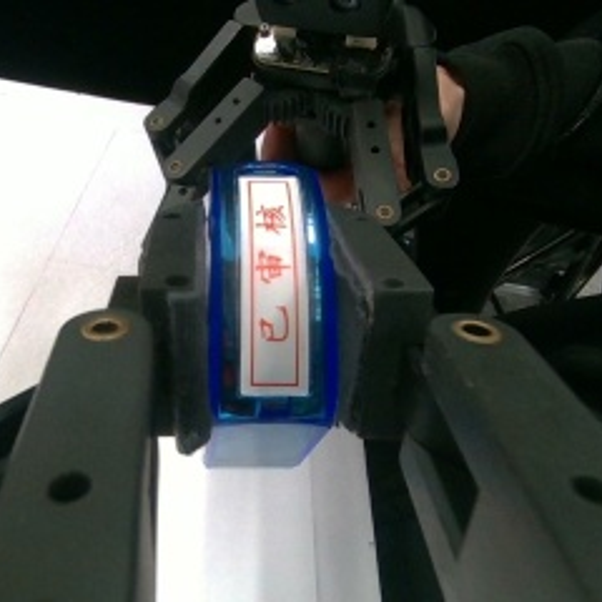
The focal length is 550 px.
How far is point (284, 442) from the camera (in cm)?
9.7
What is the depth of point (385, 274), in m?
0.08
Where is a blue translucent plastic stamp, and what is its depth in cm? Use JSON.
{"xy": [272, 324], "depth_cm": 8.2}
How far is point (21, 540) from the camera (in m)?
0.05
